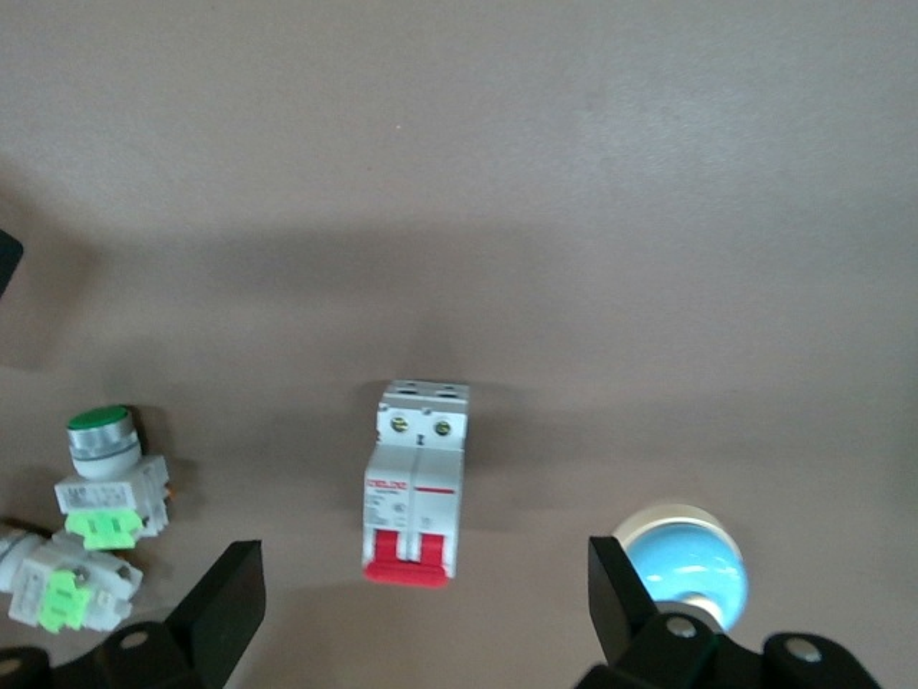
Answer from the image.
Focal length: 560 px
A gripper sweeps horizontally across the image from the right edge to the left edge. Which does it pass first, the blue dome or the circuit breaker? the blue dome
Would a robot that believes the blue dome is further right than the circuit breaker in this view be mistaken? no
